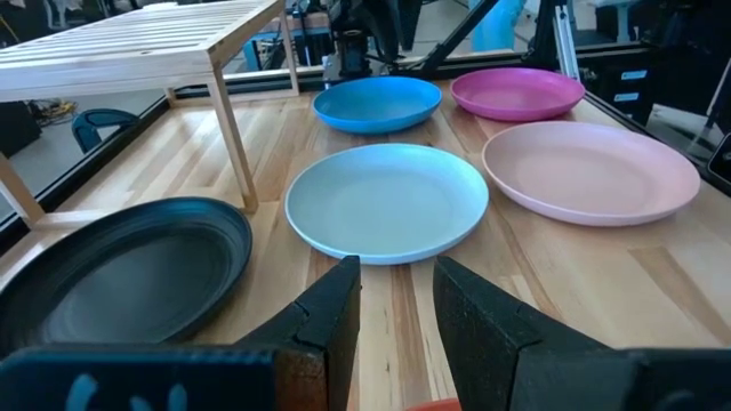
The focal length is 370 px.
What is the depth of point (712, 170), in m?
0.369
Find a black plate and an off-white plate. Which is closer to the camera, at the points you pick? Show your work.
Black plate: pixel (120, 274), depth ≈ 32.7 cm
Off-white plate: pixel (387, 202), depth ≈ 38.8 cm
Compare the depths: 32.7 < 38.8
Closer to the camera: black plate
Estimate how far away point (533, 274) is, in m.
0.295
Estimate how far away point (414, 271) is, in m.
0.309
